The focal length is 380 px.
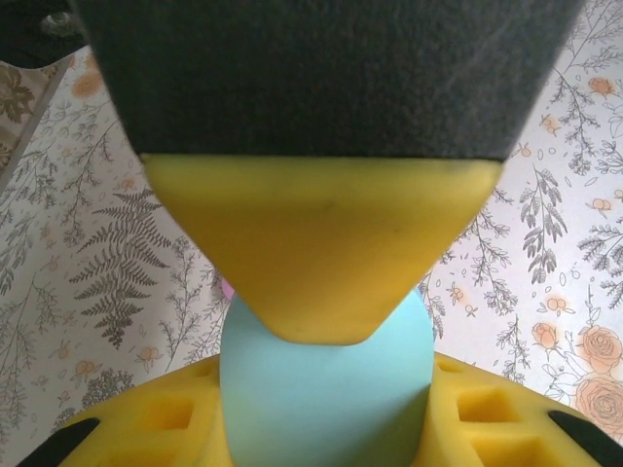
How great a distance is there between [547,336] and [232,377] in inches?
11.66

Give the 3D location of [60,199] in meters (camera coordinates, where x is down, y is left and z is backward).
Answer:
(-0.037, 0.272, -0.401)

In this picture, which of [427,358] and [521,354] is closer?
[427,358]

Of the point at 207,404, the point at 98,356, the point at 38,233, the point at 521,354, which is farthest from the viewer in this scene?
the point at 38,233

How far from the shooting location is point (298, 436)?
2.82 inches

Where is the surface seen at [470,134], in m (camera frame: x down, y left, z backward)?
(-0.009, -0.015, -0.035)

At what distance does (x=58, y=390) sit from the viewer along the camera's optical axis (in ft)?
1.066

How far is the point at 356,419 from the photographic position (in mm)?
72

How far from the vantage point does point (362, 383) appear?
0.071 metres

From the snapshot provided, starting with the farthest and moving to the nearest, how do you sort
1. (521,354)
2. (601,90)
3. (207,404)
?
(601,90)
(521,354)
(207,404)

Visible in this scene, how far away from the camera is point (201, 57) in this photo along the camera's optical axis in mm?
33

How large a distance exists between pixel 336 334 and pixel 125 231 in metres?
0.366

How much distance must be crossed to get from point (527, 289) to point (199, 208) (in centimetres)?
32.4

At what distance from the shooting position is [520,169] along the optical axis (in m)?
0.341

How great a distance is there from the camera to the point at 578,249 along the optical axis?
1.013ft

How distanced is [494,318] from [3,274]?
1.516 feet

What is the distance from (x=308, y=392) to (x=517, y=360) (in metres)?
0.272

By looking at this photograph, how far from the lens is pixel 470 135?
0.035m

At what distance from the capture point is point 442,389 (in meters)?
0.072

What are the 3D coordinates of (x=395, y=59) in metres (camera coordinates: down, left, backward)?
(-0.015, -0.007, -0.033)

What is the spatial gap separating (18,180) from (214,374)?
472 millimetres

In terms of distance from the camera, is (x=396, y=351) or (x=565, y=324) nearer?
(x=396, y=351)

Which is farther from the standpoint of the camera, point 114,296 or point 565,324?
point 114,296
